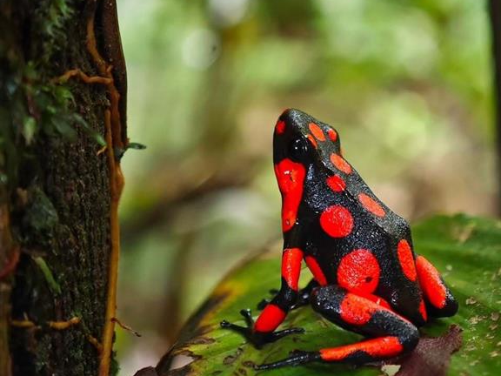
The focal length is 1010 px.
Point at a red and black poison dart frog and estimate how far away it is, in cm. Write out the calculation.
Location: (343, 254)
Edges: (287, 110), (384, 359)
Span in the image = √((384 − 287)² + (359 − 110)²) = 267 px
Actual span ≈ 3.5 cm
Distance = focal length × actual span / span in the image = 1010 × 3.5 / 267 = 13.2 cm
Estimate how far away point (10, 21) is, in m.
0.099
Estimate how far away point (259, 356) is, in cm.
11.9
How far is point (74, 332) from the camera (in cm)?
11.1
